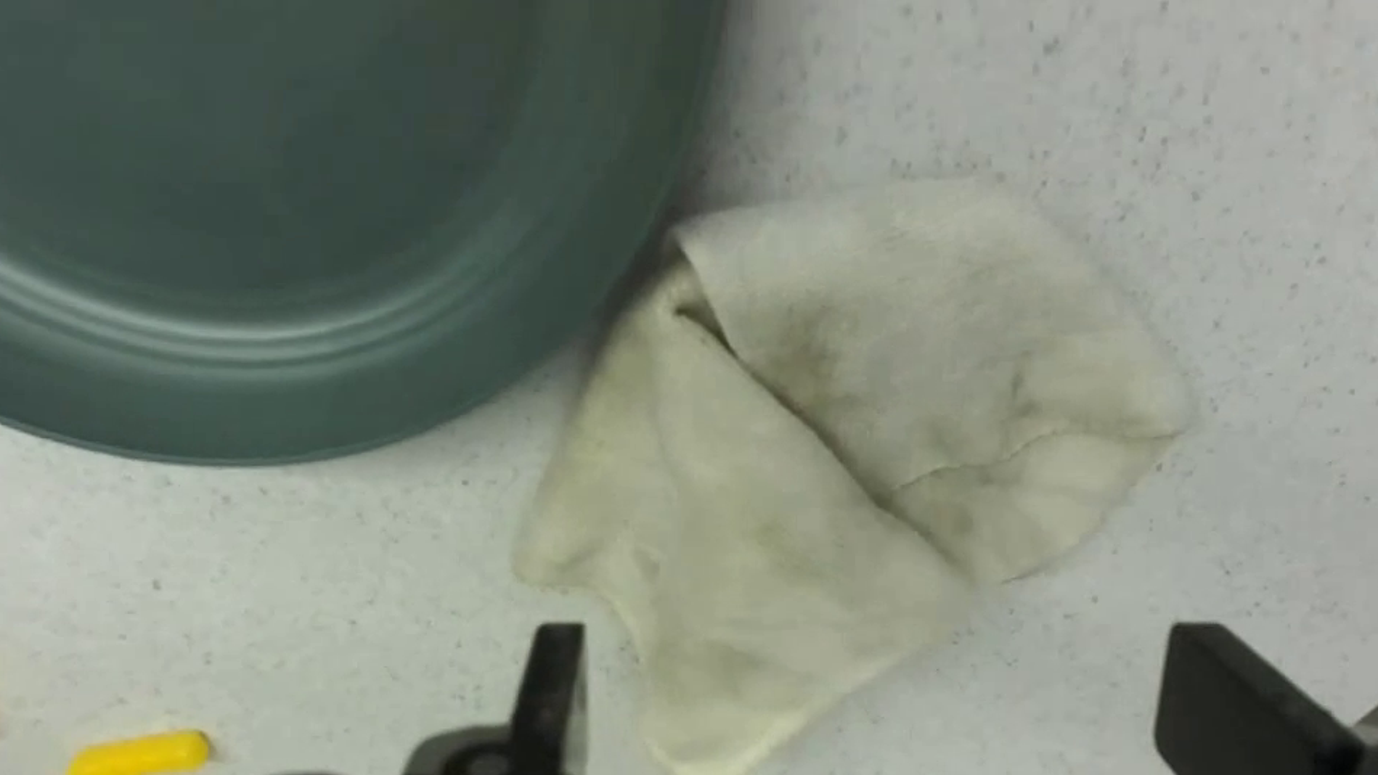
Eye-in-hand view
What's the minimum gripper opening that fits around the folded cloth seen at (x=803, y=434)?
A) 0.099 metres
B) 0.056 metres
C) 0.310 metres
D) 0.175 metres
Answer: D
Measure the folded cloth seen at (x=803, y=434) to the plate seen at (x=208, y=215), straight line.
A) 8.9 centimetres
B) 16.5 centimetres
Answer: B
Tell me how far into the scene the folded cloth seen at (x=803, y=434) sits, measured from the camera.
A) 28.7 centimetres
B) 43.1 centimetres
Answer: A
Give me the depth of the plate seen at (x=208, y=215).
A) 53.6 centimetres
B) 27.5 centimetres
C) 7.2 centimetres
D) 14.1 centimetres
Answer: B
